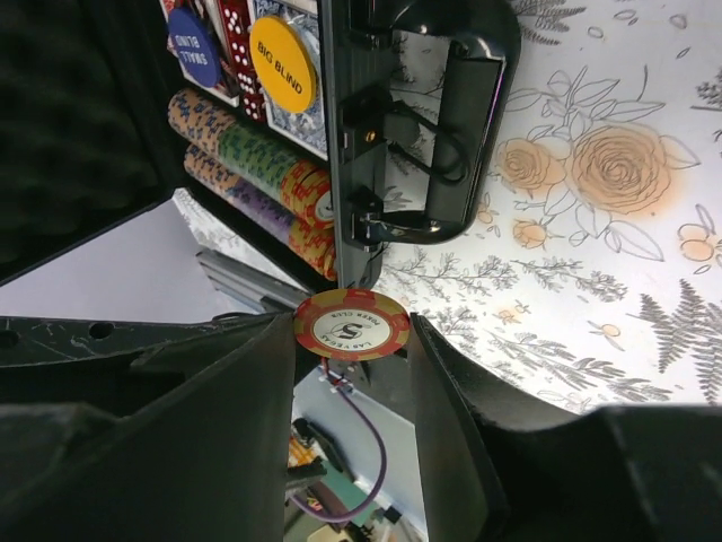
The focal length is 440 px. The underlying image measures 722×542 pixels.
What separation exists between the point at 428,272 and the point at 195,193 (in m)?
0.233

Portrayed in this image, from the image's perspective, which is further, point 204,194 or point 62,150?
point 204,194

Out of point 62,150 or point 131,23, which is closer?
point 131,23

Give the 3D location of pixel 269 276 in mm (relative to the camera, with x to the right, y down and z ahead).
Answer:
(-117, 4, 575)

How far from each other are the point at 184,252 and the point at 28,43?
18.53 inches

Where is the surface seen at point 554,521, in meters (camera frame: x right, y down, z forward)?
(0.020, 0.025, 0.044)

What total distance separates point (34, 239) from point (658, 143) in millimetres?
433

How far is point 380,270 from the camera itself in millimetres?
333

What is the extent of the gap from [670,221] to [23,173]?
416 mm

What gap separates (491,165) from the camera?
220 millimetres

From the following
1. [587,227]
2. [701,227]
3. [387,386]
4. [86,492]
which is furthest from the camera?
[387,386]

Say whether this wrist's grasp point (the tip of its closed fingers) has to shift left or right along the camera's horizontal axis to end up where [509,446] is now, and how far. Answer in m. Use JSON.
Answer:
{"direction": "right", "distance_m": 0.019}

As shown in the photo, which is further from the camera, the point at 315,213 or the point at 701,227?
the point at 315,213

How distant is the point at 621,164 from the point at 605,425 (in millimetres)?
173

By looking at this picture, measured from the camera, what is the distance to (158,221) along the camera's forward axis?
69.7 centimetres

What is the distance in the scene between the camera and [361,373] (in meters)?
0.502

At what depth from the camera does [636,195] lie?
7.02 inches

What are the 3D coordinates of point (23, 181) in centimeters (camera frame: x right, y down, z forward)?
(-25.8, -7.0, 33.6)

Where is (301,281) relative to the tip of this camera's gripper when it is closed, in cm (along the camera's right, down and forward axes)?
(-4.3, -1.1, 20.0)

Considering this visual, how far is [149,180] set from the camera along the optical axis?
0.403m

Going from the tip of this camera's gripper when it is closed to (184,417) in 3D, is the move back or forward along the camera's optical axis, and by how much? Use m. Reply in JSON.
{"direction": "back", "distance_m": 0.083}

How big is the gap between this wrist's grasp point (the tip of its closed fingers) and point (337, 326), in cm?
0.6

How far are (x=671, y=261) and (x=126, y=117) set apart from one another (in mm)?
387

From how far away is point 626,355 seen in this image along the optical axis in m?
0.231

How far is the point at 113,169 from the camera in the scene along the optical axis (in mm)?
376

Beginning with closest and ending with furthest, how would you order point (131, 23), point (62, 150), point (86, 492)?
1. point (86, 492)
2. point (131, 23)
3. point (62, 150)

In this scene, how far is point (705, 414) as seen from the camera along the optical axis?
3.4 centimetres
